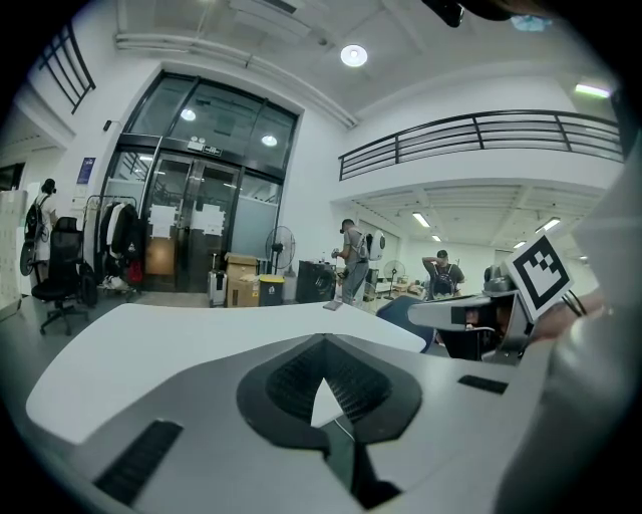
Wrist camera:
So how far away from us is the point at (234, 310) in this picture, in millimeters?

609 mm.

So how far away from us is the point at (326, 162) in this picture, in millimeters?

3419 mm.

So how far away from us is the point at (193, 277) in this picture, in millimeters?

2311 mm.

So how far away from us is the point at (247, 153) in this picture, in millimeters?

2630 mm.

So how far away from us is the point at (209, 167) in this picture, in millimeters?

2202 mm.

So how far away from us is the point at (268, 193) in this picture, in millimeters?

3053 mm.

